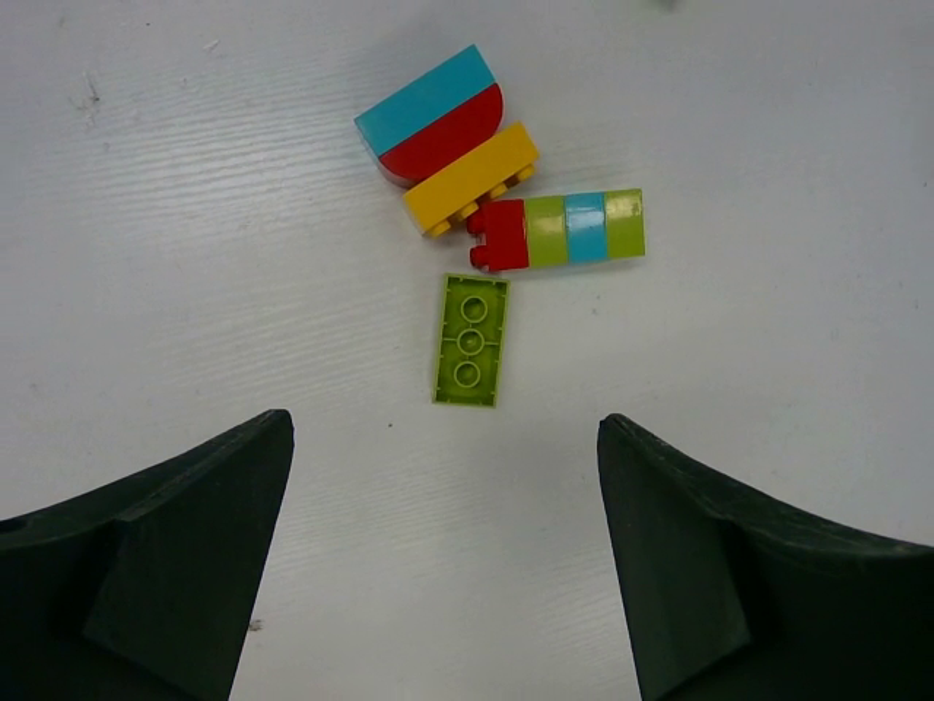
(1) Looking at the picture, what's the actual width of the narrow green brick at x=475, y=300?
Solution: 3.0 cm
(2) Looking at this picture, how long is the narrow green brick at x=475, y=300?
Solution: 6.3 cm
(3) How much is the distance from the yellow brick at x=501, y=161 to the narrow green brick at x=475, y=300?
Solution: 6.7 cm
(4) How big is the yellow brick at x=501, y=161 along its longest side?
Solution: 6.3 cm
